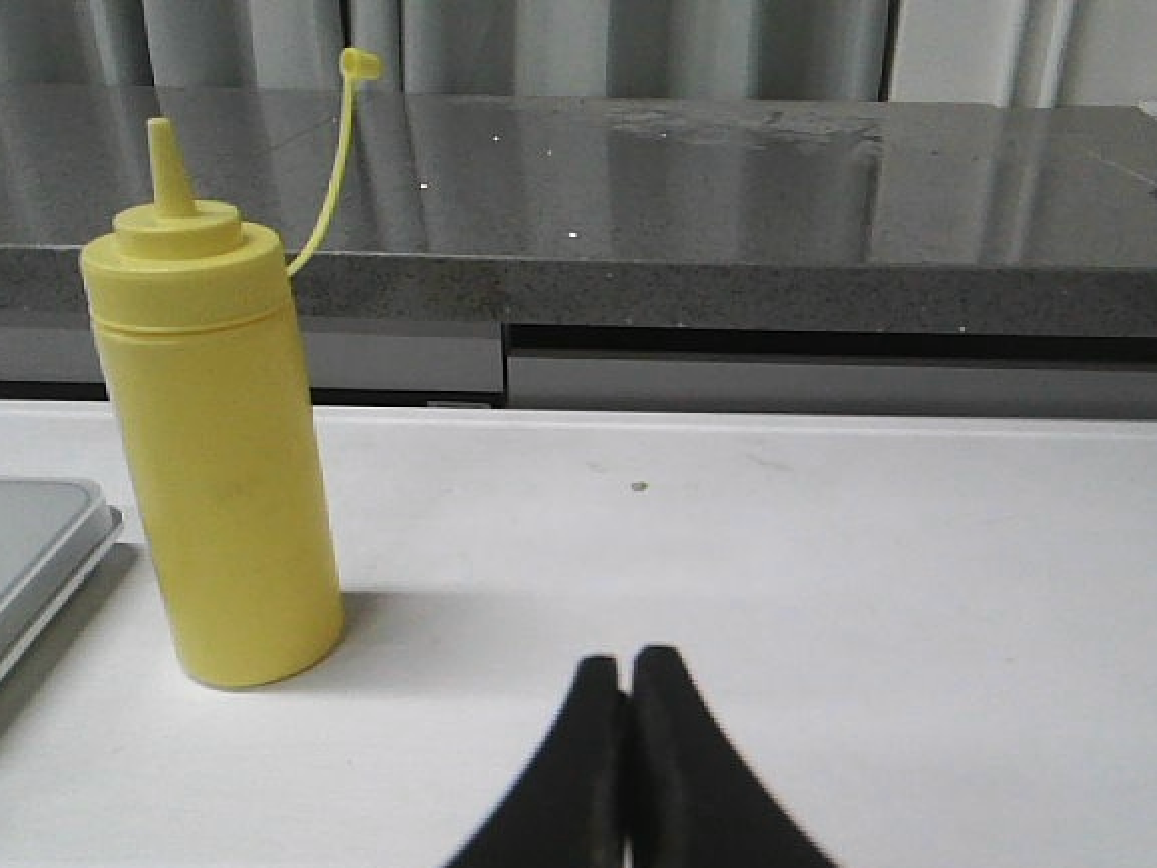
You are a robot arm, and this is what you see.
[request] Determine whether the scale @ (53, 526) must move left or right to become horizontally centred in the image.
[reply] Right
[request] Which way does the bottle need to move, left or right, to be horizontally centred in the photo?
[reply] Right
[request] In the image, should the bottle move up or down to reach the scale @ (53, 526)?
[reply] Down
